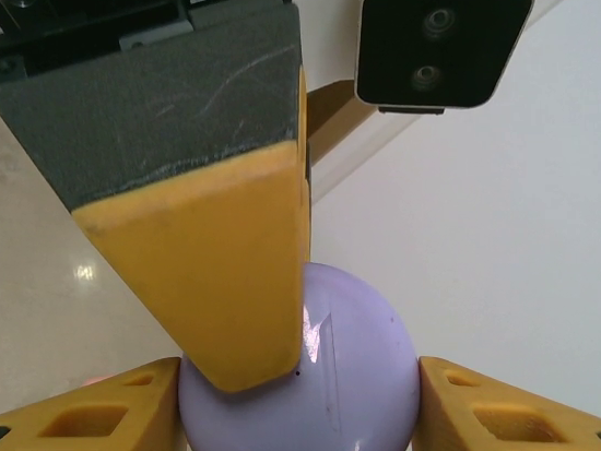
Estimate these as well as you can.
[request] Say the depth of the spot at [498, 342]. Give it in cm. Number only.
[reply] 57.1
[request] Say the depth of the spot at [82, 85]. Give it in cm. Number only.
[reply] 7.6
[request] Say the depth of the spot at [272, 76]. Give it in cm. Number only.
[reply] 7.6
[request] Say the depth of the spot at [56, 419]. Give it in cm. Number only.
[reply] 6.7
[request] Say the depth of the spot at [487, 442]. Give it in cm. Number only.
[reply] 6.1
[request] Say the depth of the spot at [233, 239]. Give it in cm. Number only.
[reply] 6.6
